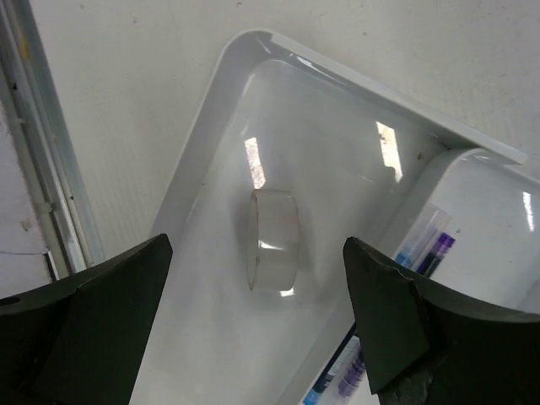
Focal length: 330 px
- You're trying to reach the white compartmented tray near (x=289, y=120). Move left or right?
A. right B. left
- A.
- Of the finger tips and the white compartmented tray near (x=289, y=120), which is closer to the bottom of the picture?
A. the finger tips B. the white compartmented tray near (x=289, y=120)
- A.
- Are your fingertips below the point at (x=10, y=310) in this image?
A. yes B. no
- B.
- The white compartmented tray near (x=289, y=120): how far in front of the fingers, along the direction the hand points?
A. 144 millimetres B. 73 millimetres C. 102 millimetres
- B.
